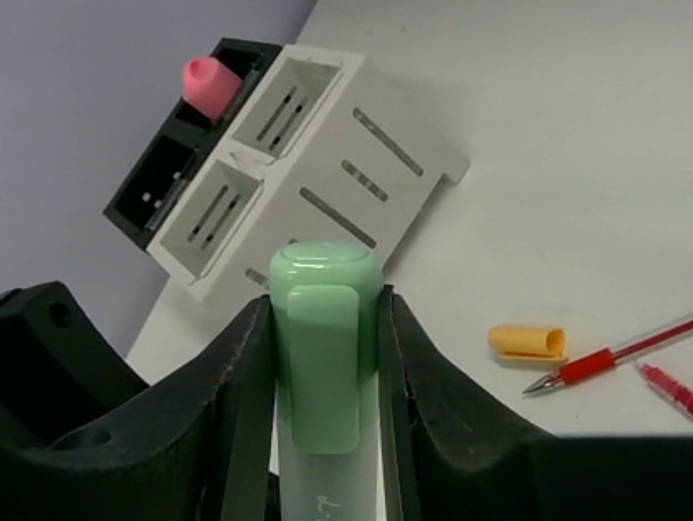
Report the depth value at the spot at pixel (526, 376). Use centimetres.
38.9
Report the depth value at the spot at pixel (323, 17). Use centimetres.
75.5
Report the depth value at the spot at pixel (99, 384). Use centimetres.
17.8
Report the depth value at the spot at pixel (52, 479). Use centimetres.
4.2
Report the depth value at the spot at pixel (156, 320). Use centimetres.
68.7
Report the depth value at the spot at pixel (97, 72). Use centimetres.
64.8
